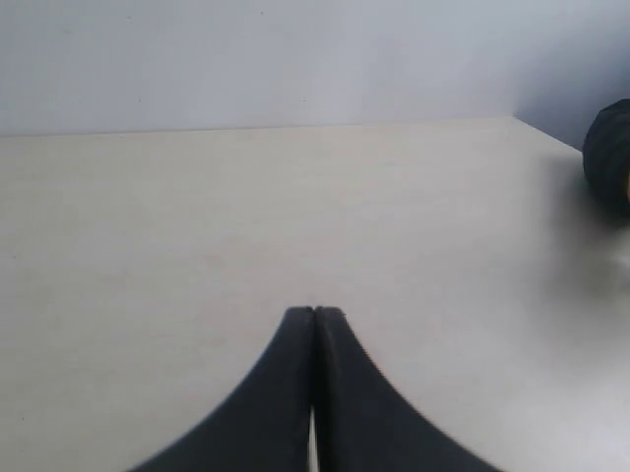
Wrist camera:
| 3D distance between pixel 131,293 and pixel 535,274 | 422mm. |
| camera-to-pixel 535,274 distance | 544mm. |
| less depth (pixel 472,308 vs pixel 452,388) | Pixel 452,388. |
